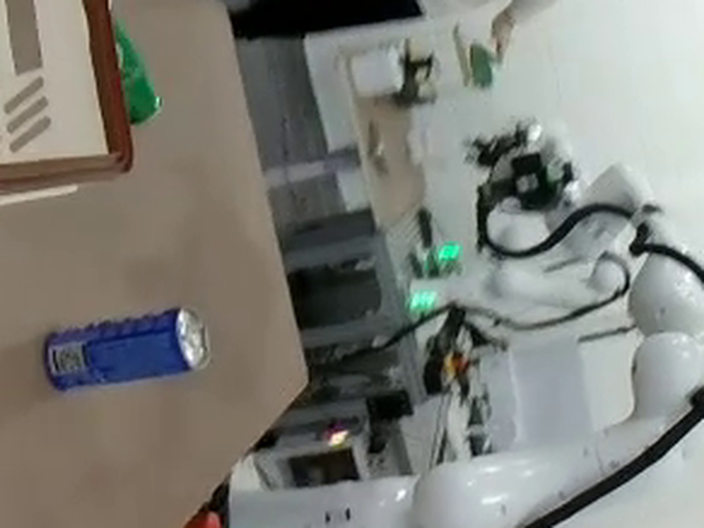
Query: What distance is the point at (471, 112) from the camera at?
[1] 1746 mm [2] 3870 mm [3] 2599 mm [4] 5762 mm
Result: 2
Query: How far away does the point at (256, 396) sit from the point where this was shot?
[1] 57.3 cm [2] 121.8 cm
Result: 2
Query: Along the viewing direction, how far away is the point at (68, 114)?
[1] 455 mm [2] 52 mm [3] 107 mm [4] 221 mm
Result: 1
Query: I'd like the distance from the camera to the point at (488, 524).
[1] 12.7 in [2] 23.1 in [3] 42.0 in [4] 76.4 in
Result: 3
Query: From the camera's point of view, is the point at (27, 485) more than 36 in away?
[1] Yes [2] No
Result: 2
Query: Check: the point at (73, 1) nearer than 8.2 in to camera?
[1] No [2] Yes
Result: 1
